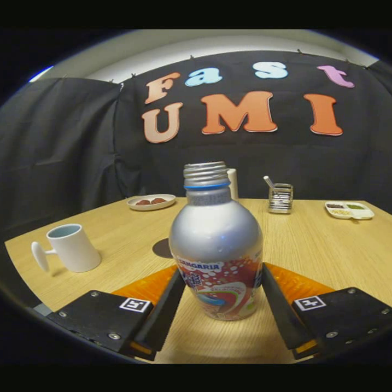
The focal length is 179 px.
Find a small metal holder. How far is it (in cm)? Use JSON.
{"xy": [280, 198], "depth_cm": 54.9}
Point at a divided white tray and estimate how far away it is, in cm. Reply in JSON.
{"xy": [349, 210], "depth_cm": 46.9}
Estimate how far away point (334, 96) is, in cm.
59.1
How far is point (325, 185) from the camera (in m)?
0.77
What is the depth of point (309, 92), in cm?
62.8
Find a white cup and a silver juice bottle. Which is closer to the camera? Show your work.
White cup: pixel (73, 246), depth ≈ 20.6 cm
Silver juice bottle: pixel (216, 240), depth ≈ 10.0 cm
Depths: 10.0 < 20.6
Answer: silver juice bottle
